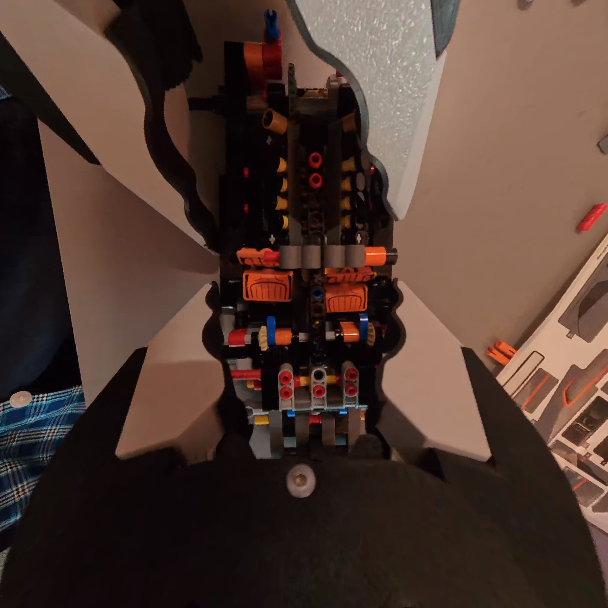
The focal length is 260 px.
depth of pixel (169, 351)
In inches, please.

approx. 3.3 inches

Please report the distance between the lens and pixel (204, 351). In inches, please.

approx. 3.3 inches

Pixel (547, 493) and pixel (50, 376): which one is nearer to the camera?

pixel (547, 493)

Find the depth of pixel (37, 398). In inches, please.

approx. 7.0 inches

